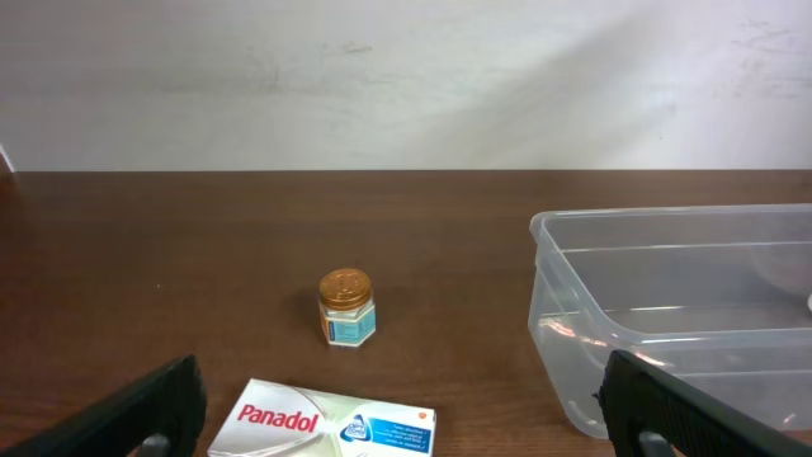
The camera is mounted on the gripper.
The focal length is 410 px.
**Gripper needs clearance from the container at 675,284. Right or left?
A) right B) left**
B

**Given the fingertips' 40 centimetres straight-line range, does the jar lie in range?
A) No B) Yes**
B

**Going from the box at 288,420 to the container at 675,284, what are the camera-frame left/right, up/down and forward/back distances?
A) right 30.0 centimetres; up 6.3 centimetres; forward 11.4 centimetres B) left 30.0 centimetres; down 6.3 centimetres; forward 11.4 centimetres C) left 30.0 centimetres; up 6.3 centimetres; forward 11.4 centimetres D) right 30.0 centimetres; down 6.3 centimetres; forward 11.4 centimetres**
A

